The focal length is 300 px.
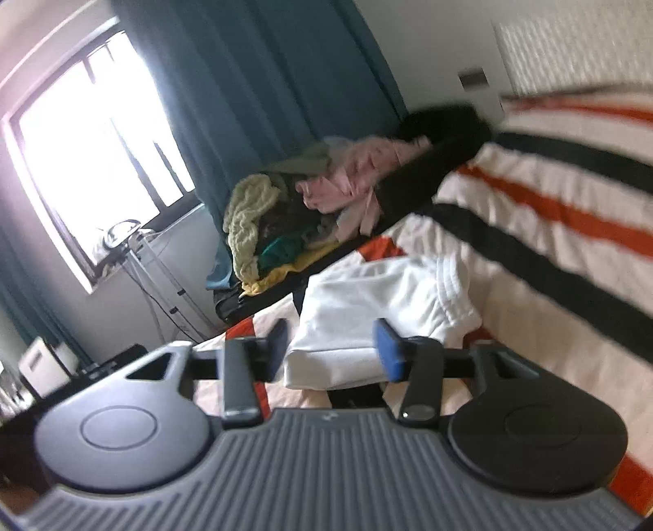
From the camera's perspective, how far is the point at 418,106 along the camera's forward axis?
5.557 ft

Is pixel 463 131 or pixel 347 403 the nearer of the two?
pixel 347 403

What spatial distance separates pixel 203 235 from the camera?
167.2cm

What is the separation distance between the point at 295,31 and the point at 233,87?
510 millimetres

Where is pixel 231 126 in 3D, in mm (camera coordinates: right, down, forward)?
(-566, -711, 1501)

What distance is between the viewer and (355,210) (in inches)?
50.97

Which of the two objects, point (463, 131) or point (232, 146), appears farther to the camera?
point (232, 146)

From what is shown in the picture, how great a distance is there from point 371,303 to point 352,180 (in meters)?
0.892

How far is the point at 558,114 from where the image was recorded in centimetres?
62.6

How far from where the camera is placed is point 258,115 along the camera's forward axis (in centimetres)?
153.3

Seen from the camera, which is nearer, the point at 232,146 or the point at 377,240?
the point at 377,240

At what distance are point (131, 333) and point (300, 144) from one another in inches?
64.43

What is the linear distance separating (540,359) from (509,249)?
24.7cm

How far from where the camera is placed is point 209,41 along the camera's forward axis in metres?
1.297

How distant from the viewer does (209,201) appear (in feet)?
5.122

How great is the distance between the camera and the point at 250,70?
1440 mm

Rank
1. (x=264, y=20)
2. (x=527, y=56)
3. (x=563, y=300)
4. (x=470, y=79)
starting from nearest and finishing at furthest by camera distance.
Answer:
(x=563, y=300)
(x=527, y=56)
(x=470, y=79)
(x=264, y=20)

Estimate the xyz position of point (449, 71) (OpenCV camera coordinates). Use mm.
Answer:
(584, -934, 1265)

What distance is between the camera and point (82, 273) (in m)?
1.539

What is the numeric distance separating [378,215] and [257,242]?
21.97 inches

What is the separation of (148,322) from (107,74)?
166.3cm

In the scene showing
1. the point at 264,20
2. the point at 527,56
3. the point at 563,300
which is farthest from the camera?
the point at 264,20

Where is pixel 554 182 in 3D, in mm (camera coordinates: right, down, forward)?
(526, -175, 575)
